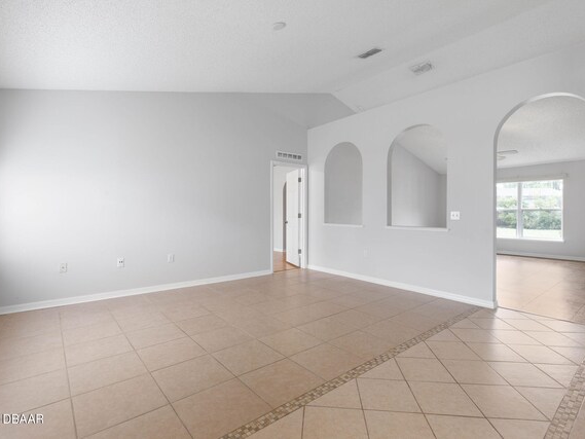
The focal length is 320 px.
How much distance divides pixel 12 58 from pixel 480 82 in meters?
5.00

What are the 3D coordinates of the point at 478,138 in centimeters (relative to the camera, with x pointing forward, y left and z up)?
(394, -227, 99)

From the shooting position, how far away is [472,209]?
4006 millimetres

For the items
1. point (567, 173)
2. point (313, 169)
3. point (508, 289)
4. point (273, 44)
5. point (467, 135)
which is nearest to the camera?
point (273, 44)

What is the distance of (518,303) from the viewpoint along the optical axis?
4066mm

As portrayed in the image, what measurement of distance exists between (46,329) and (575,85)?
19.3 ft

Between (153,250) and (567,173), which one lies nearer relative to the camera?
(153,250)

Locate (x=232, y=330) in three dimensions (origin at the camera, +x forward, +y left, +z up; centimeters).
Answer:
(318, 59, -110)

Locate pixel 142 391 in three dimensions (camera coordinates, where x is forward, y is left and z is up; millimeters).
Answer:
(2092, 982, -1123)

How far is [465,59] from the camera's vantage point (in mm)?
3837

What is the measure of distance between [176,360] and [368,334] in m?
1.73

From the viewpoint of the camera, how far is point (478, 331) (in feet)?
10.3

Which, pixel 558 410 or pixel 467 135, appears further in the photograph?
pixel 467 135

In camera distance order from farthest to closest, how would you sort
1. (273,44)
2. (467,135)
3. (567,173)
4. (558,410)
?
(567,173) → (467,135) → (273,44) → (558,410)

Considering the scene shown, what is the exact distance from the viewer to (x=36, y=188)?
3.84 m

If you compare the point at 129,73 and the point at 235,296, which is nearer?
the point at 129,73

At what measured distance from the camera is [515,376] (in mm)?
2285

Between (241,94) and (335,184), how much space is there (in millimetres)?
2667

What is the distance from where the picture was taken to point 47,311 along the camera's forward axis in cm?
380

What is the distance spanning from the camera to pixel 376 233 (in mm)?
5109

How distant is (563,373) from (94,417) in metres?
3.13

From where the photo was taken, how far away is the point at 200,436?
1672mm

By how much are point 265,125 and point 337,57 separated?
2.24 metres
